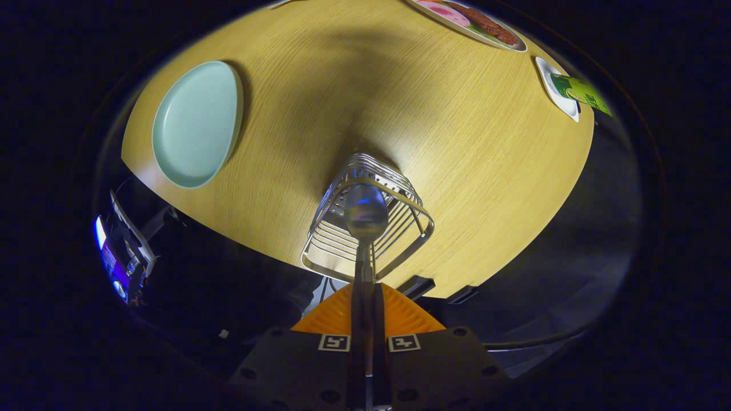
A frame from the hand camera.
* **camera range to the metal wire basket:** 0.266 metres
